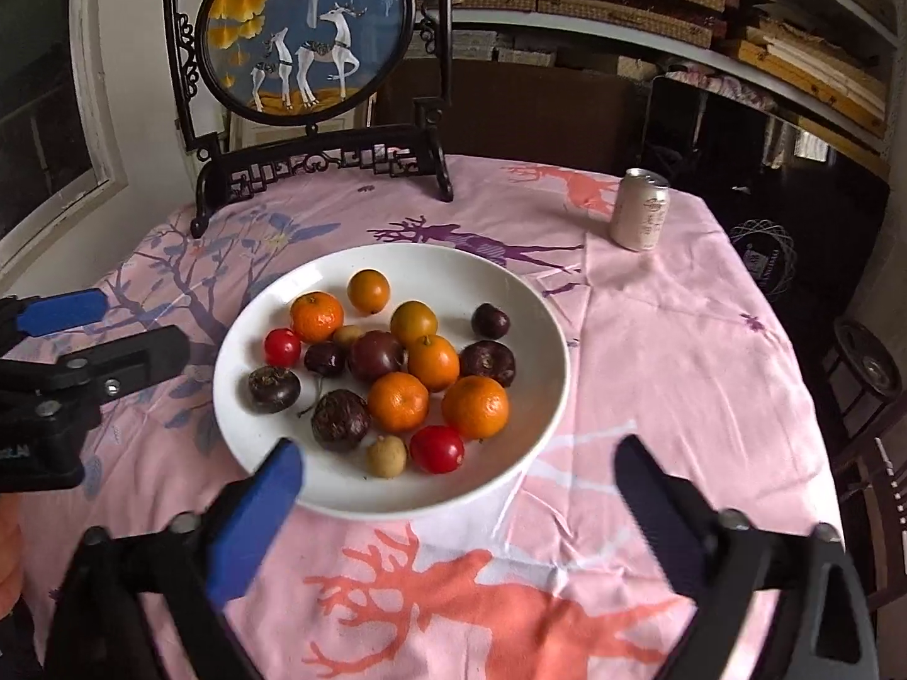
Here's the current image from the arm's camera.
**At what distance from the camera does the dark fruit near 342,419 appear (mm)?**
221 mm

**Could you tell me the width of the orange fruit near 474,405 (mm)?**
39 mm

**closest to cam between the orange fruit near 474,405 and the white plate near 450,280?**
The orange fruit

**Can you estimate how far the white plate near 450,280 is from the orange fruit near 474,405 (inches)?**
6.0 in

